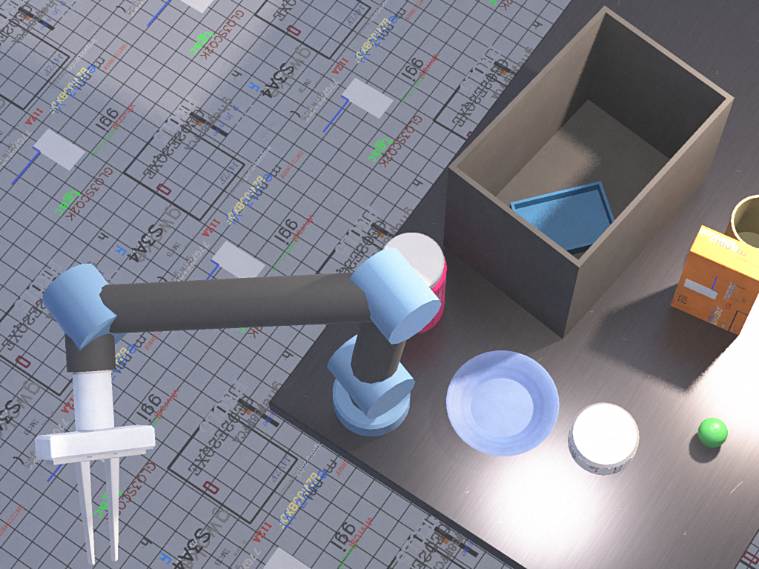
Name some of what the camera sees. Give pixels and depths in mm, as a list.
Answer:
- can (603, 438): 2237 mm
- plate (502, 403): 2289 mm

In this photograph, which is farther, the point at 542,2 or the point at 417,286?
the point at 542,2

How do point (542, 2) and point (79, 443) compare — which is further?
point (542, 2)

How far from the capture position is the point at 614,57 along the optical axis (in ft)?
7.659

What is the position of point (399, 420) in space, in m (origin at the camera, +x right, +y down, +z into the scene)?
(0.025, 0.168, 2.263)

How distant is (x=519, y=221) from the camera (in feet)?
7.060

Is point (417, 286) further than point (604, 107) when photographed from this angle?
No

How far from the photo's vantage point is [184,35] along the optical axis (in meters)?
3.324

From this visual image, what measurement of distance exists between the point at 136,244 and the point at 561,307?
3.640 ft

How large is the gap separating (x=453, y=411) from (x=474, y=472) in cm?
8.0

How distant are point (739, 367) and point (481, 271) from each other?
0.348 m

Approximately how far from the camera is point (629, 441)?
2.235 m

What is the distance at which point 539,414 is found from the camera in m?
2.278

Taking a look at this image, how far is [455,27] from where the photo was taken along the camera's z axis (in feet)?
10.921

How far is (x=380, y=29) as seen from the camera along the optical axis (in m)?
3.328

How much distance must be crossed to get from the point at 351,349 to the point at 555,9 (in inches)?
52.88

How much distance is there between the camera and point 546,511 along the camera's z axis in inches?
88.03

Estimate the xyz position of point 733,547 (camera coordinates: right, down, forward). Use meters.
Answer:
(0.428, 0.318, 2.217)
